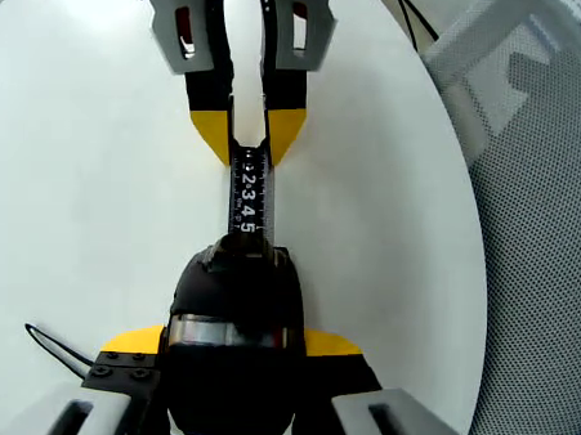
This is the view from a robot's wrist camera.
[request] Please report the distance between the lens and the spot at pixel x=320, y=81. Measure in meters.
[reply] 0.204 meters
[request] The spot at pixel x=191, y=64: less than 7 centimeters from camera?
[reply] Nope
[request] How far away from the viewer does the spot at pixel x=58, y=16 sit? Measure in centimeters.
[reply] 22.6 centimeters
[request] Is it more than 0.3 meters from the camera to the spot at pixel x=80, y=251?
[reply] Nope
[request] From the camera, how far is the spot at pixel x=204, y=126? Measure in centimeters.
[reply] 13.8 centimeters
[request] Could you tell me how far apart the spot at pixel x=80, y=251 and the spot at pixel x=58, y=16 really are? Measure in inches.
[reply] 17.4 inches
